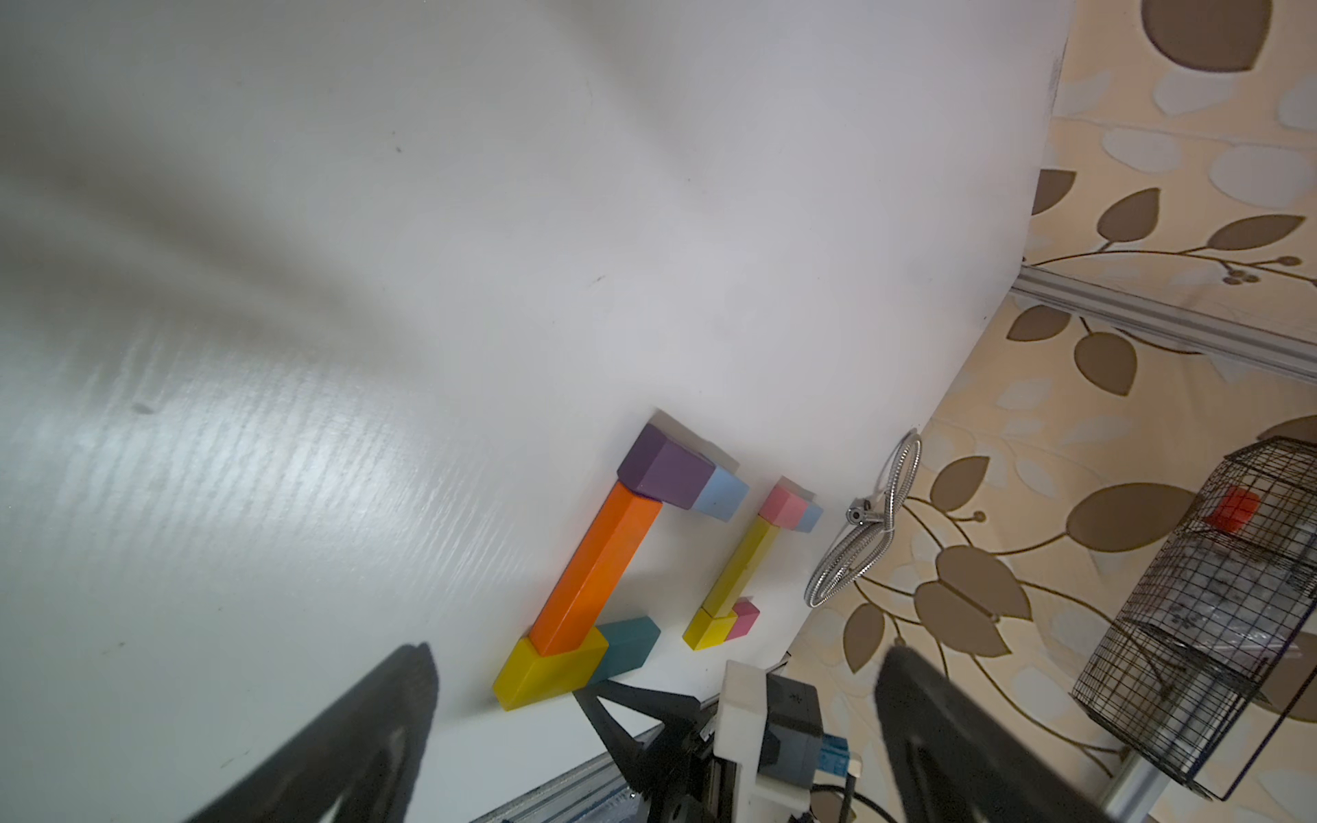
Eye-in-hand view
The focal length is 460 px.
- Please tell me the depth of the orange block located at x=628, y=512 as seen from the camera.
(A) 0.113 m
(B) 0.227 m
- B
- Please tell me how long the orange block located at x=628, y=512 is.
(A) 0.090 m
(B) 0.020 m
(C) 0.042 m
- A
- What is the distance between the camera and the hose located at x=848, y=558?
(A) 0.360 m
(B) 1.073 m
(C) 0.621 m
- C
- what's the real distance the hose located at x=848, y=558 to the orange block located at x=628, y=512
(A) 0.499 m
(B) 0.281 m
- A
